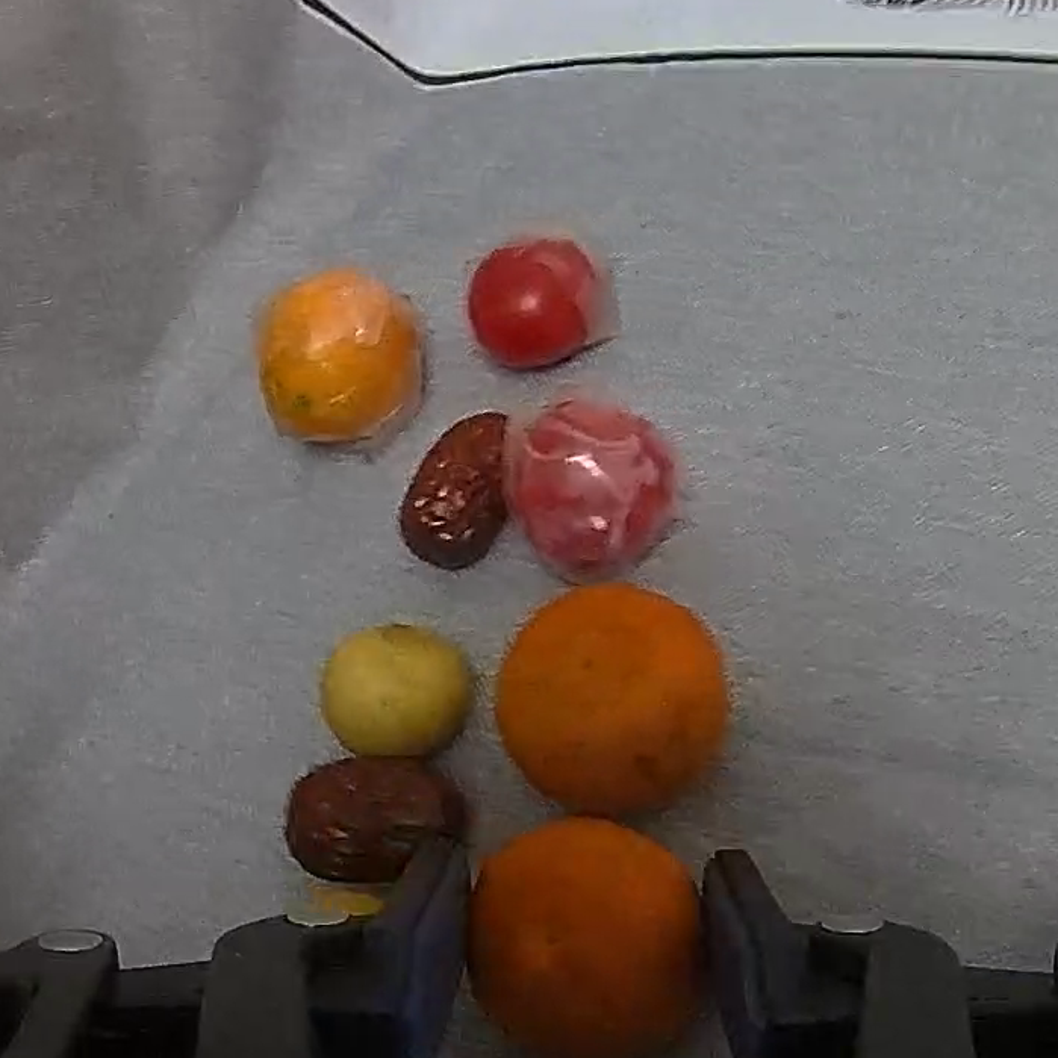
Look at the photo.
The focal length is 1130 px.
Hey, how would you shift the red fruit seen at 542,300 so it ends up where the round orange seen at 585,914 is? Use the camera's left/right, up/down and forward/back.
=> Right: 10 millimeters, down: 102 millimeters, back: 108 millimeters.
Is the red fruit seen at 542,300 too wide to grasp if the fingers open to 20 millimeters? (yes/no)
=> Yes.
